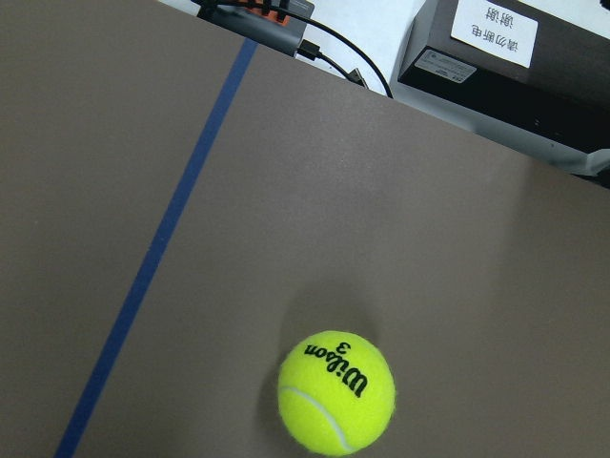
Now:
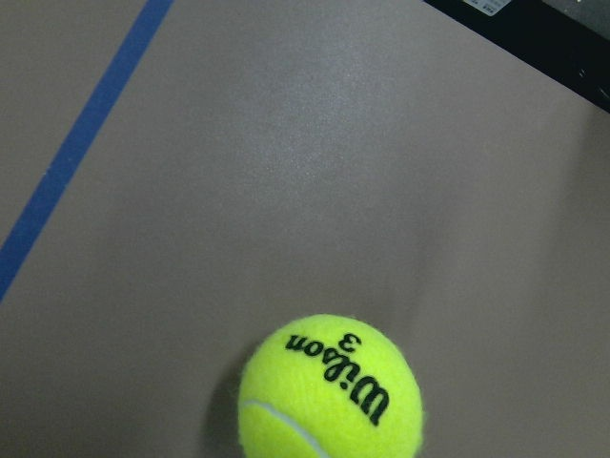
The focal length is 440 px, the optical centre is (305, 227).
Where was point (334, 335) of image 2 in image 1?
[333, 344]
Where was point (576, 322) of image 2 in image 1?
[525, 325]
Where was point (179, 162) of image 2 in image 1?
[231, 234]
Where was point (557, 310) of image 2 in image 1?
[509, 317]
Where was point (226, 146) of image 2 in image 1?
[260, 220]
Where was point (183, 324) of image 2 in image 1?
[240, 341]
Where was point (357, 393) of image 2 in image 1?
[347, 378]
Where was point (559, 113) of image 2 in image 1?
[505, 168]
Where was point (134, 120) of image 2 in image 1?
[200, 209]
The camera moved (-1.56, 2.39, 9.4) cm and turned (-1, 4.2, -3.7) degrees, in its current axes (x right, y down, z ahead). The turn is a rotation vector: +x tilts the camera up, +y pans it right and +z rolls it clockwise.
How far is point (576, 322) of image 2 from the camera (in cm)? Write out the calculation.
In image 1: (525, 325)
Lens distortion: small
Without the rotation = (525, 325) rotated by (1, -4.2, 3.7) degrees = (479, 326)
Shift in x = 479 − 576 = -97 px
Pixels from centre = 479 − 305 = 174 px
Depth = (focal length × move right − pixels from centre × move ahead) / shift = (440 × (-1.56) − 174 × 9.4) / (-97) = (-686.4 − 1635.6) / (-97) = -2322 / (-97) = 23.9 cm
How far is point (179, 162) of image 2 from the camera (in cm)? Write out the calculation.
In image 1: (231, 234)
Lens distortion: small
Without the rotation = (231, 234) rotated by (1, -4.2, 3.7) degrees = (197, 220)
Shift in y = 220 − 162 = 58 px
Pixels from centre = 220 − 227 = -7 px
Depth = (focal length × move down − pixels from centre × move ahead) / shift = (440 × 2.39 − (-7) × 9.4) / 58 = (1051.6 − (-65.8)) / 58 = 1117.4 / 58 = 19.3 cm
